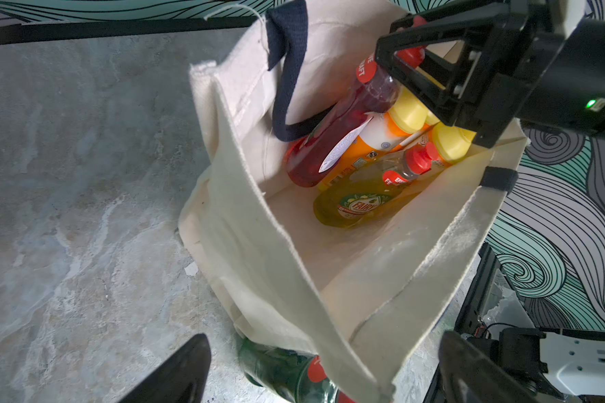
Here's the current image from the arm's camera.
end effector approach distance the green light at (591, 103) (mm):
89
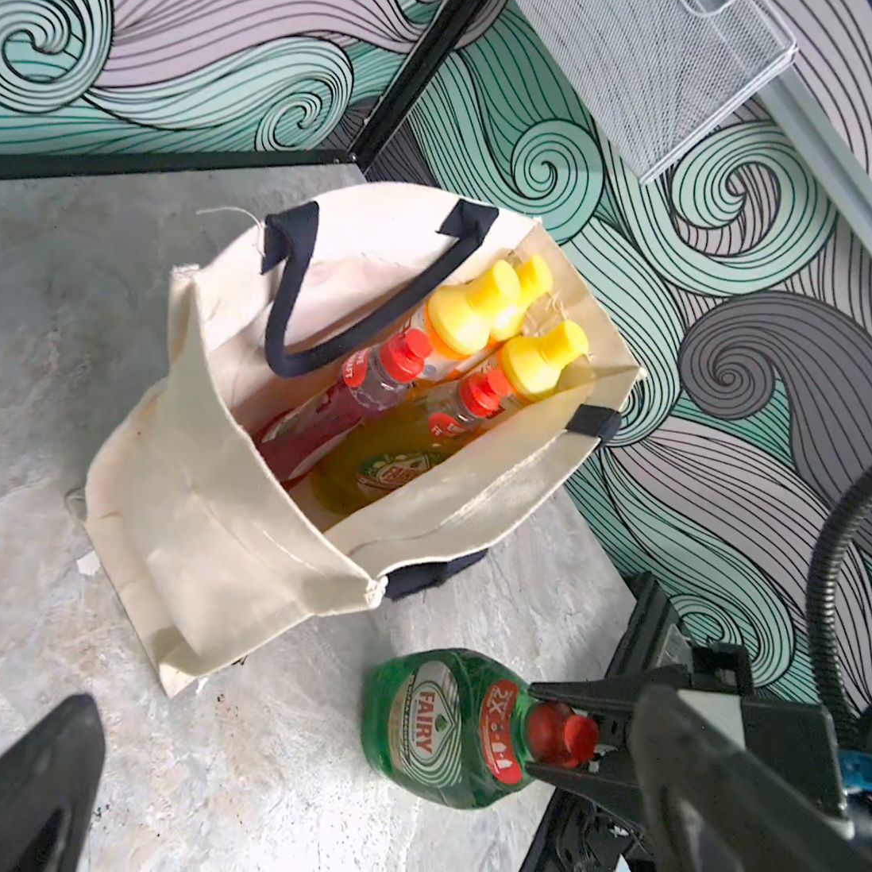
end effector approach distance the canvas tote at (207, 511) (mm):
135
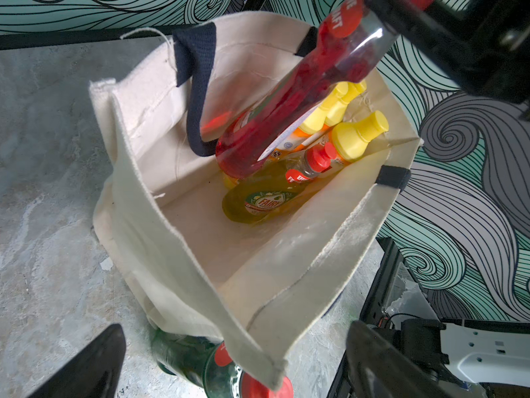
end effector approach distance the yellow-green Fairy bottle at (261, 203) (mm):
241
